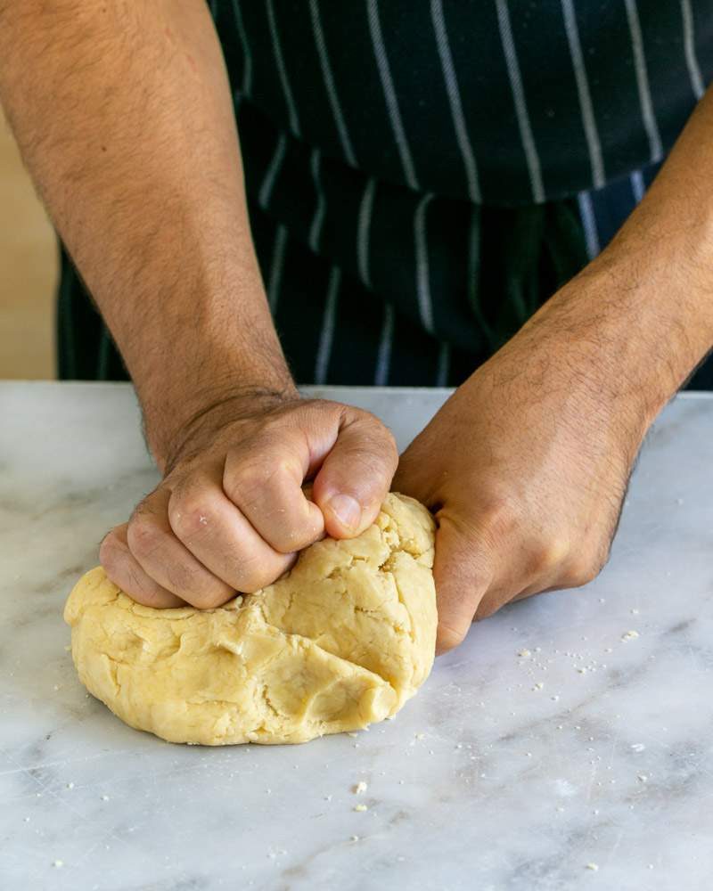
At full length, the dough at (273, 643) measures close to 20cm.
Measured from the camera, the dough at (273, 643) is 101cm away.
